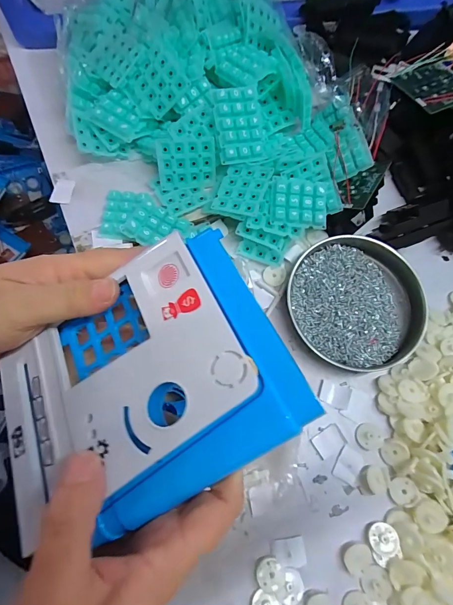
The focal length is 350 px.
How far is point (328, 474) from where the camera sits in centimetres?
31.0

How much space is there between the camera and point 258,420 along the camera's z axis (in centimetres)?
17.2

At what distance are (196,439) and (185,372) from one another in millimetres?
33

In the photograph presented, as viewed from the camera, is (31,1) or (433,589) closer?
(433,589)

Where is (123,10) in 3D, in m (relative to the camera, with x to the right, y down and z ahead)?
(-0.115, -0.326, 0.381)

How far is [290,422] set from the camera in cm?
17.1

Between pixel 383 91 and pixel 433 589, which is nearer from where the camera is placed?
pixel 433 589

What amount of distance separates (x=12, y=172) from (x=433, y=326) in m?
0.826

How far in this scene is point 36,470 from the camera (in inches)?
7.25

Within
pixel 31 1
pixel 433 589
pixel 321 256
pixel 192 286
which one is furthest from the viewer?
pixel 31 1

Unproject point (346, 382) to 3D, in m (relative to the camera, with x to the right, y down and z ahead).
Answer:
(0.117, 0.077, 0.338)

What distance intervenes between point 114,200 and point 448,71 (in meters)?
0.403

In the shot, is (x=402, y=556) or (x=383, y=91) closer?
(x=402, y=556)

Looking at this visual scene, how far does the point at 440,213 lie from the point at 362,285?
0.118 m

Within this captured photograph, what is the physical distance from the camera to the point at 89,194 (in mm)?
374

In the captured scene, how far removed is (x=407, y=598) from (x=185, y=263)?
307mm

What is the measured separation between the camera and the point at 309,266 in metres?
0.365

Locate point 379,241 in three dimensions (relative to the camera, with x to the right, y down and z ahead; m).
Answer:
(0.162, -0.065, 0.365)

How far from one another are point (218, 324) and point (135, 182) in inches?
10.55

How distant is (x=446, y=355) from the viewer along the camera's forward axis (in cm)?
33.8

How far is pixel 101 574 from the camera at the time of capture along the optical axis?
15.4cm

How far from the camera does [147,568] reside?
0.154 m

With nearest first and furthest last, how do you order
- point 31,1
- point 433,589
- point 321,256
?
point 433,589 → point 321,256 → point 31,1
